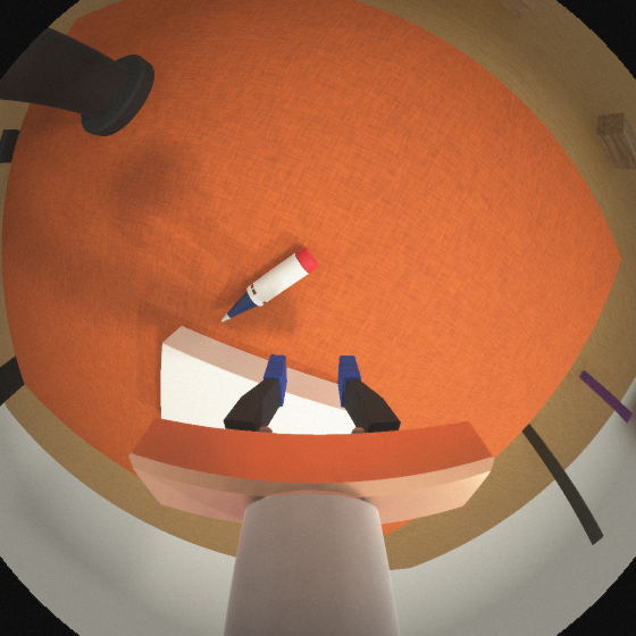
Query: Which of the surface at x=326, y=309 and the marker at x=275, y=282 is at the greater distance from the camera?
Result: the surface at x=326, y=309
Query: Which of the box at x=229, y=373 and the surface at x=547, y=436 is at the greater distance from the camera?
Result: the surface at x=547, y=436
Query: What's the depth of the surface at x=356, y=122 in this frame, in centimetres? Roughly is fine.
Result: 14 cm
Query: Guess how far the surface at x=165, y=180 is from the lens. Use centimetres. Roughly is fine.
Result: 16 cm
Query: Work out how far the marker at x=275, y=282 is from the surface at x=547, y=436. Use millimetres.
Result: 2627 mm
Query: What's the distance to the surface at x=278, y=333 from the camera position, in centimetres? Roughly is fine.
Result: 21 cm
